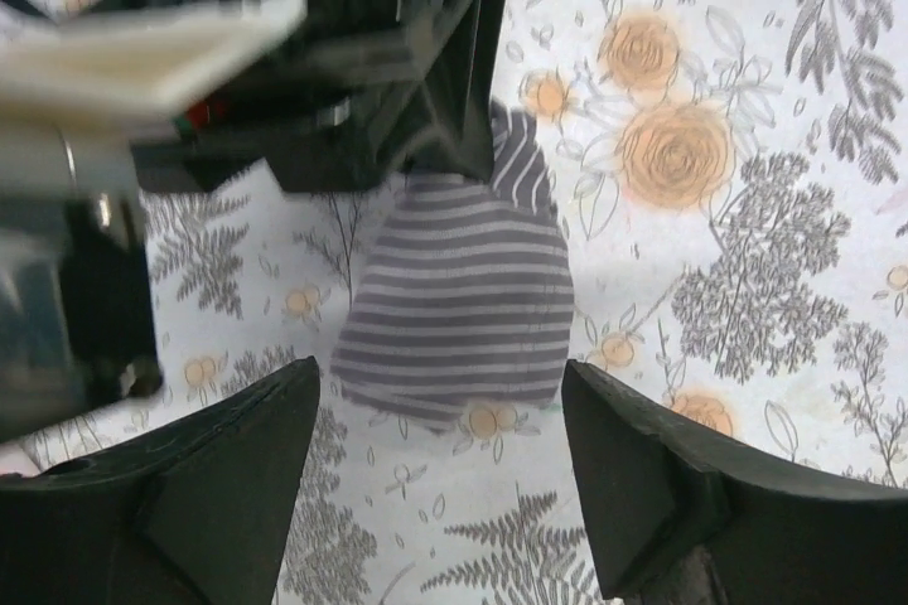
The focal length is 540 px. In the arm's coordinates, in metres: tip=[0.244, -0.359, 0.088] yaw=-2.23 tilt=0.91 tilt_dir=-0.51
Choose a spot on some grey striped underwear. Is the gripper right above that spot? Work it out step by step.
Grey striped underwear: at (454, 339)
Going straight down, the gripper lands at: (463, 362)
Gap right in the picture ≈ -0.003 m
Gap up in the picture ≈ 0.009 m
Picture right, in the arm's axes = (cos(yaw), sin(yaw)) = (cos(-2.23), sin(-2.23)) = (-0.612, -0.790)
Picture up, in the arm's axes = (-sin(yaw), cos(yaw)) = (0.790, -0.612)
Move = gap right · picture right + gap up · picture up = -0.003 · (-0.612, -0.790) + 0.009 · (0.790, -0.612) = (0.009, -0.003) m
New position = tip + move = (0.244, -0.359) + (0.009, -0.003) = (0.253, -0.362) m
Distance to move = √(0.009² + (-0.003)²) = 0.009 m
Lined up (within 0.02 m)? 0.009 < 0.02, so yes
